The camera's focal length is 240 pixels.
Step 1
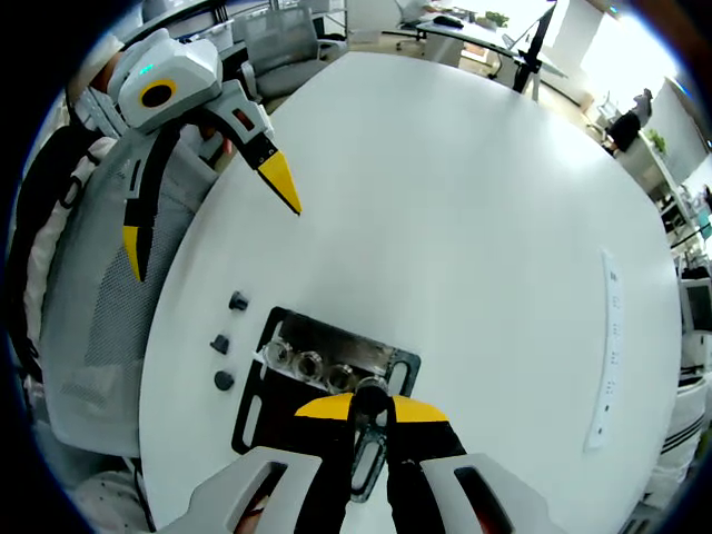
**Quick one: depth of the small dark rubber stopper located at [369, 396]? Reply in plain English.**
117 mm.

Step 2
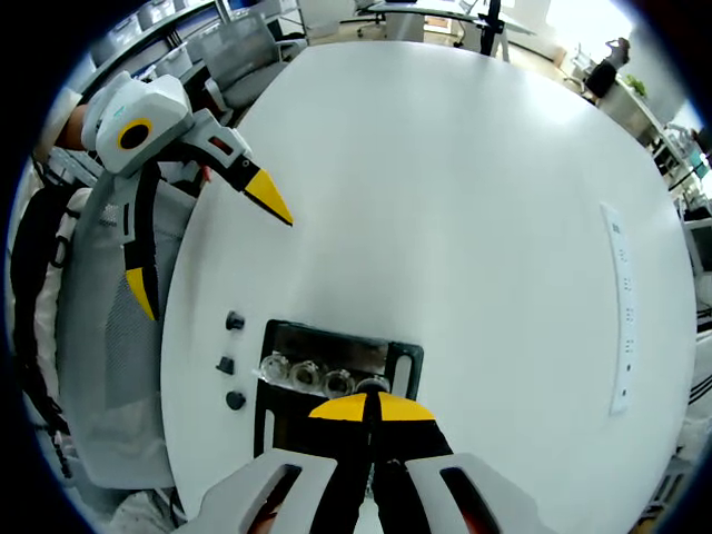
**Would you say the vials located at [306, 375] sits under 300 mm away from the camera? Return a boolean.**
True

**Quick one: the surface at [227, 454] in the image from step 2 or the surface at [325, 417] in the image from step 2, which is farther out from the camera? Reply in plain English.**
The surface at [227, 454] in the image from step 2 is the more distant one.

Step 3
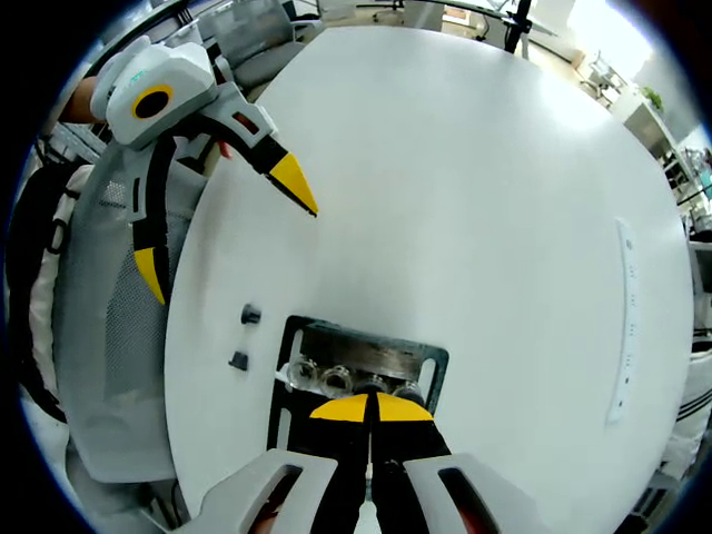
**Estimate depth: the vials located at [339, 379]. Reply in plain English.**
Somewhere near 140 mm.

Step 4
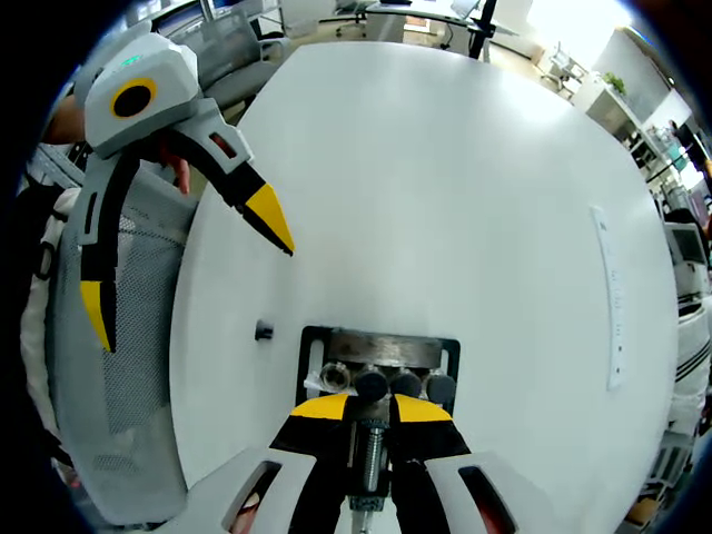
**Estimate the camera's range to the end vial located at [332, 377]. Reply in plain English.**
About 147 mm from the camera.

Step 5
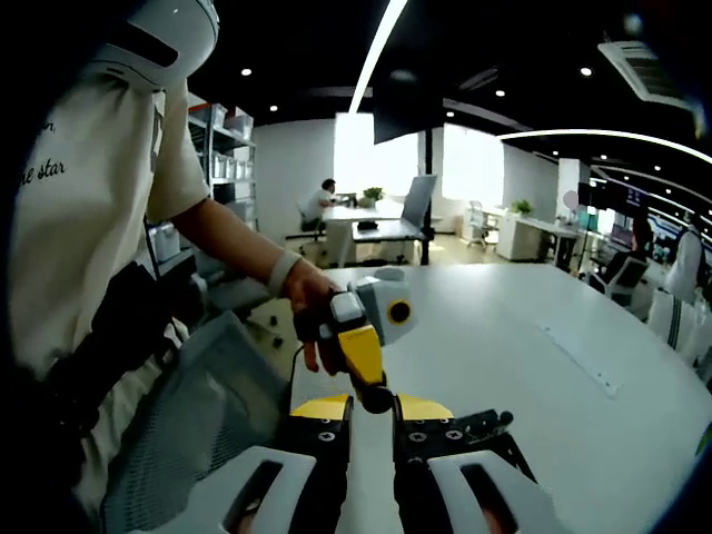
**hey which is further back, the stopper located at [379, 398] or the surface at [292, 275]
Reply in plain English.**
Farther: the surface at [292, 275]

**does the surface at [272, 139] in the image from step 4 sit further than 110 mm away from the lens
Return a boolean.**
True

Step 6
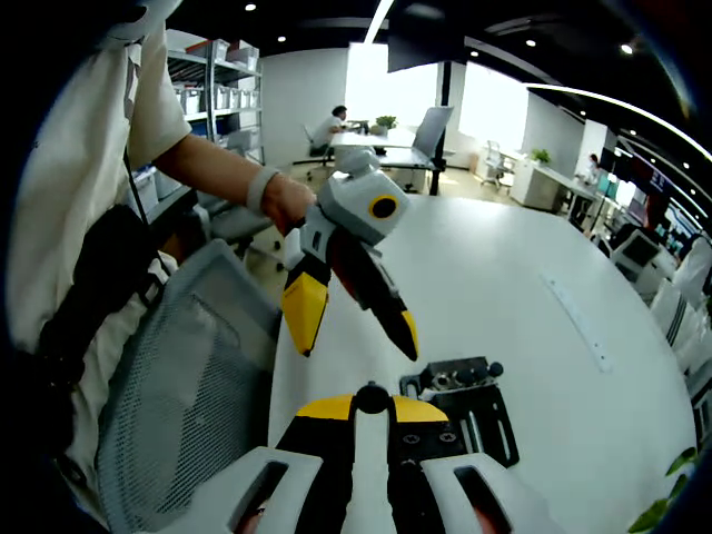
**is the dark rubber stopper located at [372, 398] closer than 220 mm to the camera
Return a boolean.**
True

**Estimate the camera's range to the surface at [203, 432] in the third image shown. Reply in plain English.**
182 mm from the camera.

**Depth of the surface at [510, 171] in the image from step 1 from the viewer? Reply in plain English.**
Estimated at 260 mm.

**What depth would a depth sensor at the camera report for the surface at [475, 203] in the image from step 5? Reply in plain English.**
Around 4423 mm.

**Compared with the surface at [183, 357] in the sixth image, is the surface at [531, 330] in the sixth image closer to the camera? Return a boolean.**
False

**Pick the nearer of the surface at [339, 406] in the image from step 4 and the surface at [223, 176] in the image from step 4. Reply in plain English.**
The surface at [339, 406] in the image from step 4 is nearer the lens.

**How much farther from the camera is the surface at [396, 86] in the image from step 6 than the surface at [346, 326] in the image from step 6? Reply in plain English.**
Depth difference is 2660 mm.

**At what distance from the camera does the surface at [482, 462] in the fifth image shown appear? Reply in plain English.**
Depth: 49 mm.

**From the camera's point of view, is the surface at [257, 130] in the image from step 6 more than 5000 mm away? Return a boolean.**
False

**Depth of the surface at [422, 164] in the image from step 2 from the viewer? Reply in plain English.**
Roughly 230 mm from the viewpoint.

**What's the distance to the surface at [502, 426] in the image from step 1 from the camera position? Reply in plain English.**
Estimated at 173 mm.

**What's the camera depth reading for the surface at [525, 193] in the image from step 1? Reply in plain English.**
The surface at [525, 193] in the image from step 1 sits about 250 mm away.

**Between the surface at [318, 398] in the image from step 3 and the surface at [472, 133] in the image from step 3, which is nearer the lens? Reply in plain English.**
Closer: the surface at [318, 398] in the image from step 3

